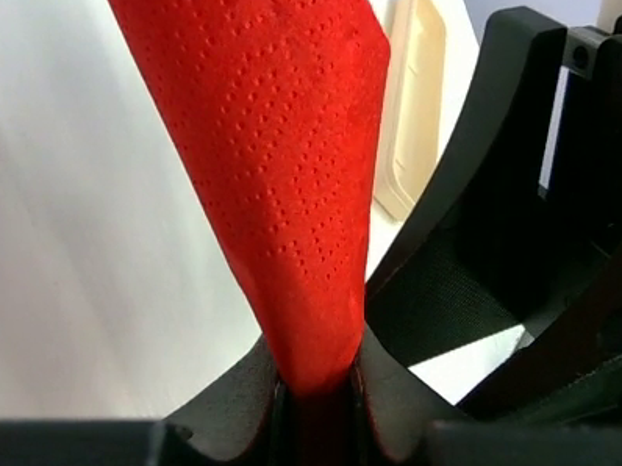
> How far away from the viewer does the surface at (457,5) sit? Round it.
60 cm
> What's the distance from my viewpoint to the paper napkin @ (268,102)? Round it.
8 cm
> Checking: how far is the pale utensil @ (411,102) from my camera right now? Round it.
40 cm
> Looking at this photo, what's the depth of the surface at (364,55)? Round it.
9 cm
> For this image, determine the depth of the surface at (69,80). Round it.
22 cm
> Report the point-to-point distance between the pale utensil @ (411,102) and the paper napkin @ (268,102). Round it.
33 cm
